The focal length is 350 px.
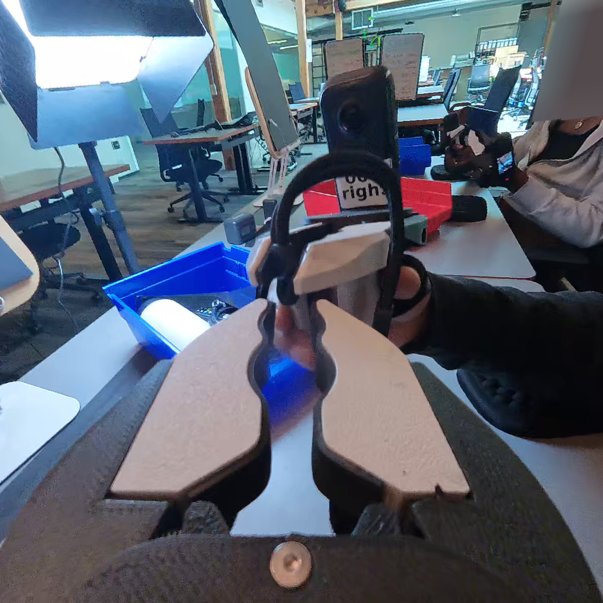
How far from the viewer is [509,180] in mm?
1019

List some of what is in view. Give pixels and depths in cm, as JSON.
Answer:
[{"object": "blue bin", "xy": [189, 272], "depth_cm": 59.0}, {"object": "grey table", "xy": [577, 509], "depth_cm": 28.4}, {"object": "studio light", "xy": [82, 27], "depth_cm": 34.3}, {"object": "seated person", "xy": [595, 192], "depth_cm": 90.9}, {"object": "white roll", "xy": [174, 317], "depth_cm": 46.9}]

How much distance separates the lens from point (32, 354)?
1764 mm

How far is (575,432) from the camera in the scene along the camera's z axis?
1.124 feet

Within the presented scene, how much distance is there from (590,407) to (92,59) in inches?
28.74

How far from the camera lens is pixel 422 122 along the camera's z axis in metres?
2.459

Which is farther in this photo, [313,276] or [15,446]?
[15,446]

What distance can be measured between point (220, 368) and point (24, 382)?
56.4 cm

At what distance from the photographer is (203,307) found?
0.563 m

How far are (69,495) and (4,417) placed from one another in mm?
514

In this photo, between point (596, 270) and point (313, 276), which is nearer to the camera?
point (313, 276)

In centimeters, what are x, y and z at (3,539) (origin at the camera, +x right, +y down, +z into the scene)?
(-27.5, 22.1, 29.5)

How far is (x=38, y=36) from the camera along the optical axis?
0.322 m

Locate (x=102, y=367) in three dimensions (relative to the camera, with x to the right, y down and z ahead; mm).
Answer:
(-299, 102, 505)

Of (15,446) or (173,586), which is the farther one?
(15,446)

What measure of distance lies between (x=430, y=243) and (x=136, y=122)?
2.080 feet

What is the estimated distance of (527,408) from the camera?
0.352 m

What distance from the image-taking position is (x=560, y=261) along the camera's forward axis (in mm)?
918
